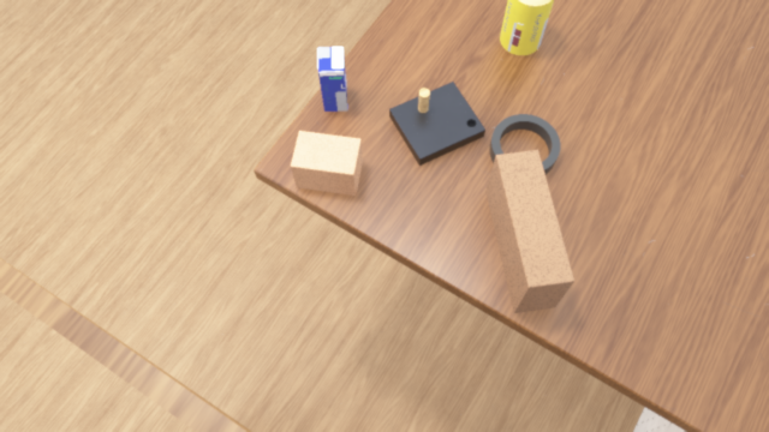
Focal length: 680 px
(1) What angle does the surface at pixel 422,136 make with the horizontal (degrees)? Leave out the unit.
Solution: 0
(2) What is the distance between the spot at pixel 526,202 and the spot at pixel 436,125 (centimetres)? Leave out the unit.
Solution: 22
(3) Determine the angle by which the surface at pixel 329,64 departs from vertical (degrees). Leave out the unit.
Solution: 90
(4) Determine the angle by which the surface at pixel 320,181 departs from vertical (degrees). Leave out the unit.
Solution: 0
